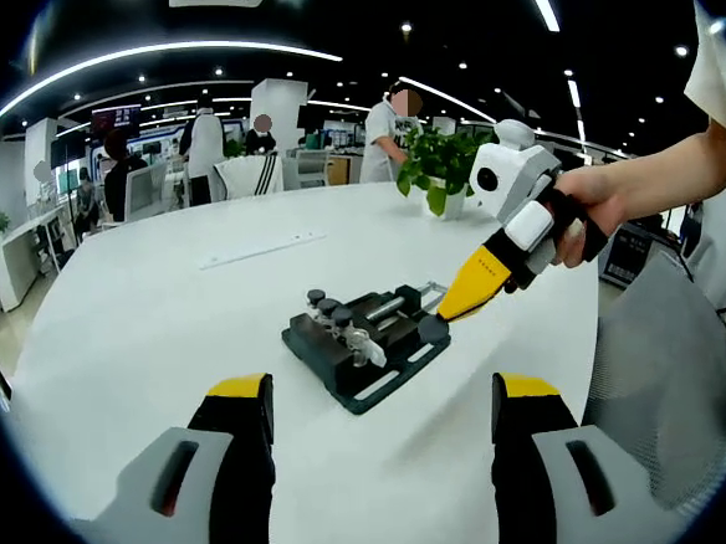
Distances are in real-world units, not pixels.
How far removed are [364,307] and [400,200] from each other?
811mm

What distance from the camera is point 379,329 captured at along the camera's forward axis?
10.96 inches

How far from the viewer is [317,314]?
266 millimetres

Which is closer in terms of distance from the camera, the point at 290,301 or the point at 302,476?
the point at 302,476

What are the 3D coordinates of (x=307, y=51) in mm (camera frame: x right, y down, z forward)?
(-884, -3268, 2842)

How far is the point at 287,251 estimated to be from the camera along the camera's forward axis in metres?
0.535

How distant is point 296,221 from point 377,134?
3.675 feet

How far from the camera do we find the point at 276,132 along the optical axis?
4117 mm

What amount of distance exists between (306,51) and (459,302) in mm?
4355

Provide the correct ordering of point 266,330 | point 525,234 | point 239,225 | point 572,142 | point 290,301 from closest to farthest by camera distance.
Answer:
1. point 525,234
2. point 266,330
3. point 290,301
4. point 239,225
5. point 572,142

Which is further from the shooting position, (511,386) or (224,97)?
(224,97)

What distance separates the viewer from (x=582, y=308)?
36.1cm

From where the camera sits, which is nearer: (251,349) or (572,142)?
(251,349)

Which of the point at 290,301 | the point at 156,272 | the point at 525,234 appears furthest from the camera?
the point at 156,272

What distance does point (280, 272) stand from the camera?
1.481 feet

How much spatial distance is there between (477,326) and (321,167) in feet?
9.701

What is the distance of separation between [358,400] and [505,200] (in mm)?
226

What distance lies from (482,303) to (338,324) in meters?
0.137

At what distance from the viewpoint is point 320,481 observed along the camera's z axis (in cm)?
14.8

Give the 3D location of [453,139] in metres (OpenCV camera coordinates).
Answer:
(0.269, -0.401, 0.693)

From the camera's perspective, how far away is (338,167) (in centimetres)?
395.3

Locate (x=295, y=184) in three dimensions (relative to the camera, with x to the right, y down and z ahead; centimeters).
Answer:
(-34.2, -43.5, 123.9)

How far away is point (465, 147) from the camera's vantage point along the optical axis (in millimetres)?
685
